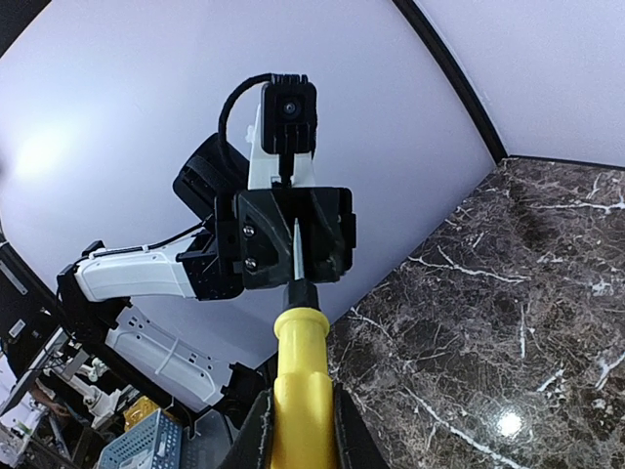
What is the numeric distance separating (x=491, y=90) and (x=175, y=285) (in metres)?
0.725

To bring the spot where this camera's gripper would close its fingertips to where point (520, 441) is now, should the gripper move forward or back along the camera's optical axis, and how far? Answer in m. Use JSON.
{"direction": "forward", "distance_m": 0.168}

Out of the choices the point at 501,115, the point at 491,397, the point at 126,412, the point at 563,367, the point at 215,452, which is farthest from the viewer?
the point at 126,412

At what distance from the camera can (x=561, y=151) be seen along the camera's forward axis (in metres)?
0.539

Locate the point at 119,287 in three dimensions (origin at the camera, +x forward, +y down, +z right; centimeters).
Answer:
(38.0, 6.7, -23.5)

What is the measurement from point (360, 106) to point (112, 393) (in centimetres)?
136.8

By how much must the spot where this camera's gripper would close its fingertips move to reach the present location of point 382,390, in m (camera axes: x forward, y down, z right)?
(0.368, 0.183, 0.120)

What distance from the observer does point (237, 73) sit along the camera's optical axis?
0.578m

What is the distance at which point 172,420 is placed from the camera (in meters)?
0.688

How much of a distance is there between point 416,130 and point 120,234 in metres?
0.657

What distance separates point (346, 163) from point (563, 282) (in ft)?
1.504

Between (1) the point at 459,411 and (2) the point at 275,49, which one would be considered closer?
(1) the point at 459,411

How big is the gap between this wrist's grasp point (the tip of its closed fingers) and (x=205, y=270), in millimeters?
262

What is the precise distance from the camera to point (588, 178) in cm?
44.4

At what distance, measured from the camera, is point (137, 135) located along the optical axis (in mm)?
560

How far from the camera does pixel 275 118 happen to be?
21.3 centimetres

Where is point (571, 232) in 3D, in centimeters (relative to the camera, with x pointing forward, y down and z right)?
(40.7, -0.5, 42.0)

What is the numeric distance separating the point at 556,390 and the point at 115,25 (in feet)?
2.961

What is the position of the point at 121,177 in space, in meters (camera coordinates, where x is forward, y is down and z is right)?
(0.570, -0.111, -0.347)

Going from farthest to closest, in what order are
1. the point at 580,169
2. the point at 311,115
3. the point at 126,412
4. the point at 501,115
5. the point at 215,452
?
the point at 126,412, the point at 501,115, the point at 215,452, the point at 580,169, the point at 311,115

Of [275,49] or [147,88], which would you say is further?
[275,49]

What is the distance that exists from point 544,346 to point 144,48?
806mm

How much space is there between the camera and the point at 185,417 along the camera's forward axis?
703 millimetres

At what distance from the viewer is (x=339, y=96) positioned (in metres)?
0.632

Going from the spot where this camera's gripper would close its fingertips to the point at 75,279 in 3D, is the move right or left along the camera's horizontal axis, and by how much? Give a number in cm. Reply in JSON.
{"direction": "left", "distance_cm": 30.5}

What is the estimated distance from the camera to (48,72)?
0.480 meters
